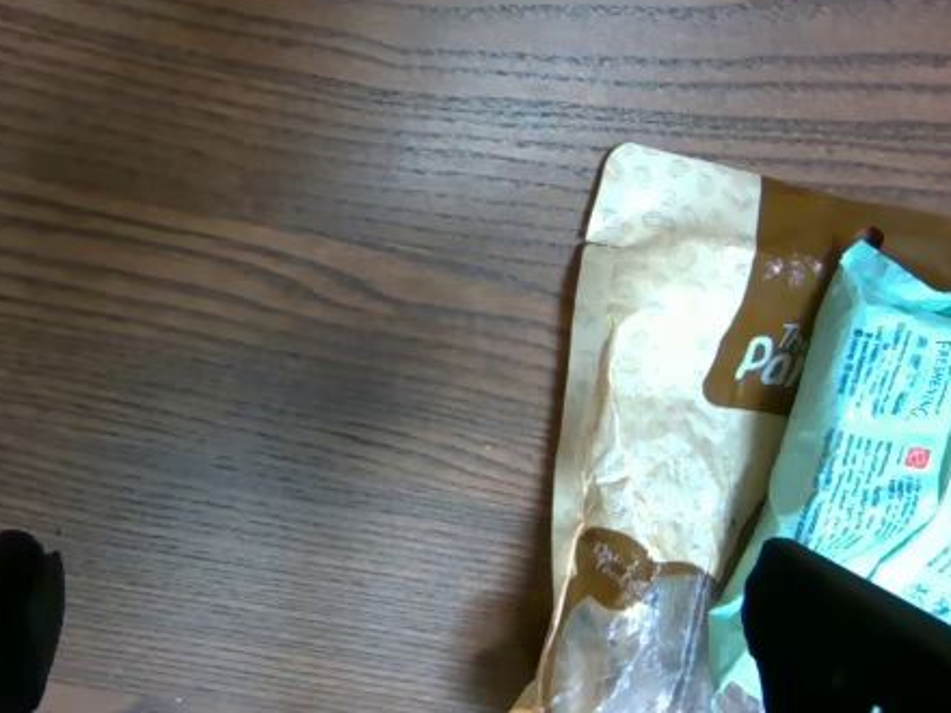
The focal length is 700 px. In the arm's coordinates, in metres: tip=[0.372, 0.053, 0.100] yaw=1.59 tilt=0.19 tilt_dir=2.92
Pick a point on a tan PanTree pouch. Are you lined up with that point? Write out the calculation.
Tan PanTree pouch: pixel (716, 245)
Spot straight below the gripper: (363, 343)
Error right in the image ≈ 0.094 m
Error up in the image ≈ 0.029 m
Image right, in the arm's axes = (cos(yaw), sin(yaw)) = (cos(1.59), sin(1.59)) = (-0.019, 1.000)
Image up, in the arm's axes = (-sin(yaw), cos(yaw)) = (-1.000, -0.019)
Move = error right × image right + error up × image up = 0.094 × (-0.019, 1.000) + 0.029 × (-1.000, -0.019) = (-0.031, 0.093) m
New position = tip + move = (0.372, 0.053) + (-0.031, 0.093) = (0.341, 0.146) m
Length of the move = √((-0.031)² + 0.093²) = 0.098 m
Lined up (within 0.02 m)? 0.098 ≥ 0.02, so no
